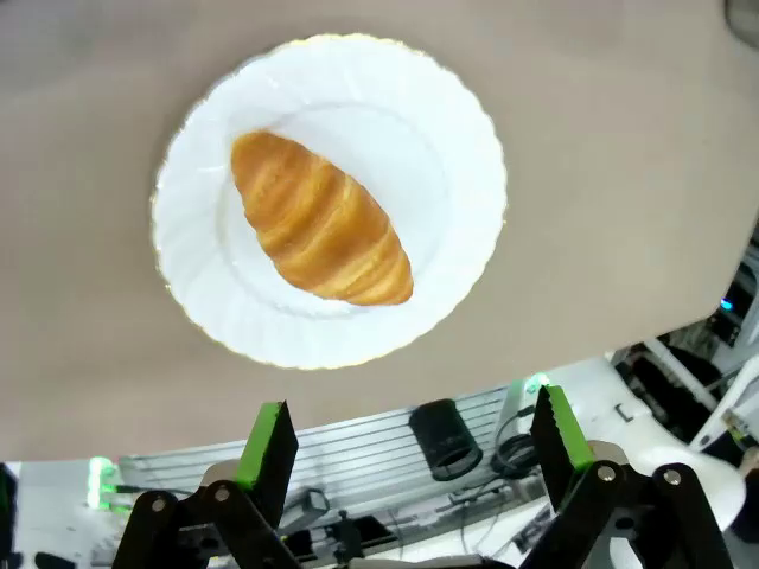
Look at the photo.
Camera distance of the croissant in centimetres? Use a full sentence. The croissant has a depth from the camera of 21.9 cm.
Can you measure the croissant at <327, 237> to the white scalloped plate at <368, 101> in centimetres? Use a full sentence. The 3D distance between the croissant at <327, 237> and the white scalloped plate at <368, 101> comes to 7.9 cm.
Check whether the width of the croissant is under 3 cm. no
